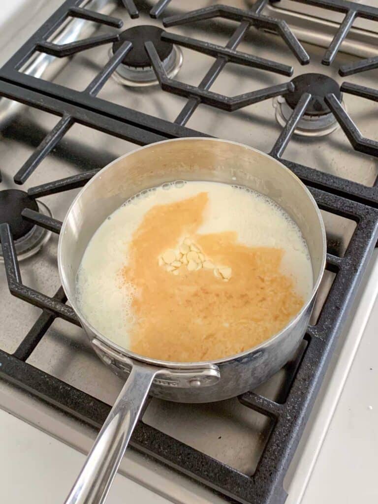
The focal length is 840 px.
Question: Depth-wise, how much farther is the gas burner ring located at x=306, y=120 than the saucepan rim located at x=201, y=362? Use inches. Answer in JSON.
Answer: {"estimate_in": 9.9}

Question: Estimate how far from the lens the surface at x=282, y=242 is. Use inches. Answer in JSON.
Answer: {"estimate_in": 30.0}

Question: How far from the burner cap located at x=139, y=43 is the saucepan rim located at x=201, y=362? Use inches. Answer in JSON.
Answer: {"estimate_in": 17.2}

